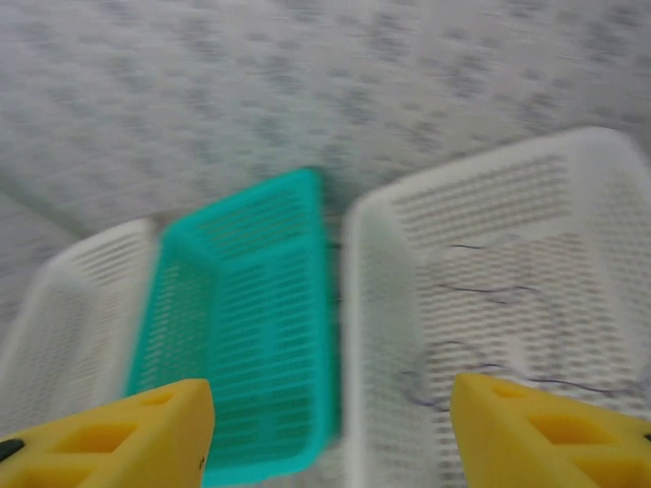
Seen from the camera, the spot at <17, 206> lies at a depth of 725 mm.
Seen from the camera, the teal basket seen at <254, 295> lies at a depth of 583 mm.
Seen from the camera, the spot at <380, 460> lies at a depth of 315 mm.
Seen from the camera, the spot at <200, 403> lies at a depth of 87 mm.
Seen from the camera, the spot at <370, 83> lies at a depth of 411 mm.
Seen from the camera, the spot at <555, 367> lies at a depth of 358 mm.
